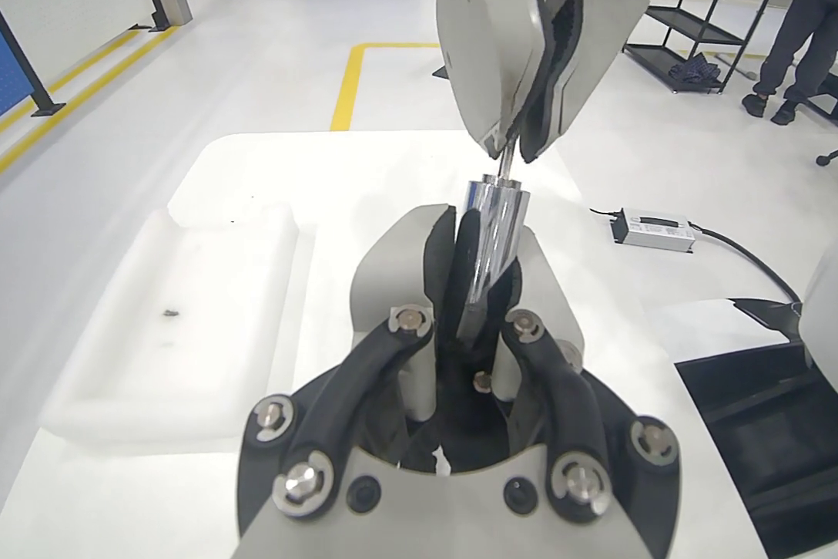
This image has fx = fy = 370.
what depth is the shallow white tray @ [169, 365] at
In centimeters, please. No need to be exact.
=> 33 cm
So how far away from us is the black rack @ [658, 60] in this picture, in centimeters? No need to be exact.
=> 265 cm
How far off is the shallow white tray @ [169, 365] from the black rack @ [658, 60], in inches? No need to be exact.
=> 129 in
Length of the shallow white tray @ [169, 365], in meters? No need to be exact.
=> 0.26 m
